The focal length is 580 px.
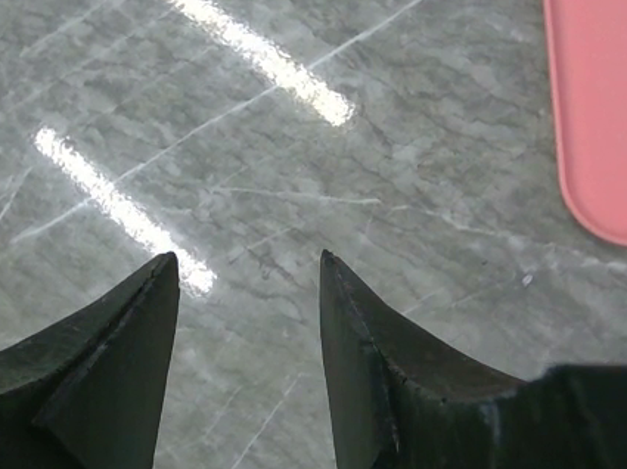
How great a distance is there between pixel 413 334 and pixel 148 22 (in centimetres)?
30.1

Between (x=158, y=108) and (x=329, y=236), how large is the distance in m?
0.126

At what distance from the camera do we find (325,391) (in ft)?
1.039

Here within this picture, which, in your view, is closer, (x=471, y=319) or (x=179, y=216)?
(x=471, y=319)

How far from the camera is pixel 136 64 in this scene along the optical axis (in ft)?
1.101

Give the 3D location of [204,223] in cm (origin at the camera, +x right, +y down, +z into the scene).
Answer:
(-6.2, -0.6, 32.8)

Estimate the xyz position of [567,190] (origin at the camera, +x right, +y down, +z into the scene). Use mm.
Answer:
(121, -21, 288)

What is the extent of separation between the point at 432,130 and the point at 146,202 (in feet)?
0.546

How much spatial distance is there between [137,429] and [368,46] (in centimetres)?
25.7

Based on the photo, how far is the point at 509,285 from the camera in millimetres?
303

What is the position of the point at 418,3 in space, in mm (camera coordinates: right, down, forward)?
(56, -125, 310)

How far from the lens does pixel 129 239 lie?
33.5cm

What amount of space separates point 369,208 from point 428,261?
4.1 centimetres

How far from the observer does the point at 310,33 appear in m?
0.319

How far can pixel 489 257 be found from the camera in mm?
304

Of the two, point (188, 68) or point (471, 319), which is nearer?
point (471, 319)

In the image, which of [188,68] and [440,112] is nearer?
[440,112]

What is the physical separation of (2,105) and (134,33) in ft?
0.328

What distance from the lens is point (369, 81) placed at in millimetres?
314

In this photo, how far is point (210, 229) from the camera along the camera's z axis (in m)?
0.327

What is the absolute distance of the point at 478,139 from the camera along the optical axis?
0.305 meters
